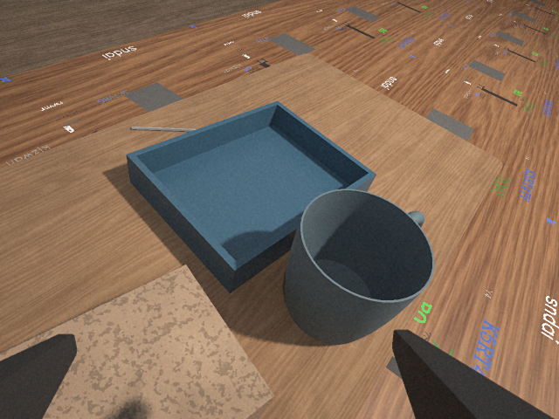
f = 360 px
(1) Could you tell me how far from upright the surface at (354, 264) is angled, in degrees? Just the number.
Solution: 12
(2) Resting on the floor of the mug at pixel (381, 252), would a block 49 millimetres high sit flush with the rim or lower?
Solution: Yes
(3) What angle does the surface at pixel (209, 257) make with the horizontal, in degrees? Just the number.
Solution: 90
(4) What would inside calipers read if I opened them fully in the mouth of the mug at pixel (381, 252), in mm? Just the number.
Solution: 79
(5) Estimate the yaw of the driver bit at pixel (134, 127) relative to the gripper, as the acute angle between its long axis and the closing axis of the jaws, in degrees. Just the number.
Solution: 11
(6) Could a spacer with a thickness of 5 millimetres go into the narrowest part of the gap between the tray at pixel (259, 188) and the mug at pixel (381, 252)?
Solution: Yes
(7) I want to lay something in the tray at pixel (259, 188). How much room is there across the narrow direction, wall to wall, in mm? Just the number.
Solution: 122
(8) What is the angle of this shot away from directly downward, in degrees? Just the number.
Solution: 43
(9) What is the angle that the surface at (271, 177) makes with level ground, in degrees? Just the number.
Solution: 0
